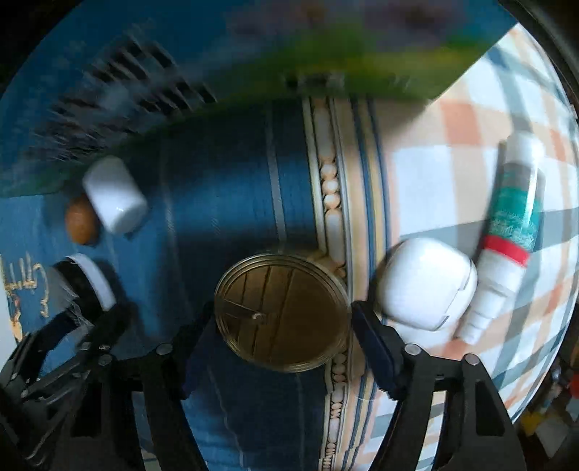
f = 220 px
Question: Checking: how far is the gold tin at pixel [282, 313] from my camera right now, in cm?
Answer: 9

Question: Distance from camera to the checked cloth at pixel [452, 145]: does it exceed 5 cm?
Answer: yes

Question: Work out how far point [187, 369] is from the camera's viewpoint. (Unit: cm)
Answer: 6

Question: Is point [350, 373] nearer to the point the photo was taken from than point [457, 271]?
Answer: no

Question: From the camera, how far is point [312, 225], in cm?
Answer: 11

Question: So how far away from us is point [413, 340] in this picture, in cm?
Answer: 11

Question: Has point [218, 199] got more than 5 cm of space between it and the camera?
Answer: yes

Question: How far apart, point to point, are the gold tin at pixel [282, 313] and the checked cloth at pixel [452, 145], in cm?
Answer: 13

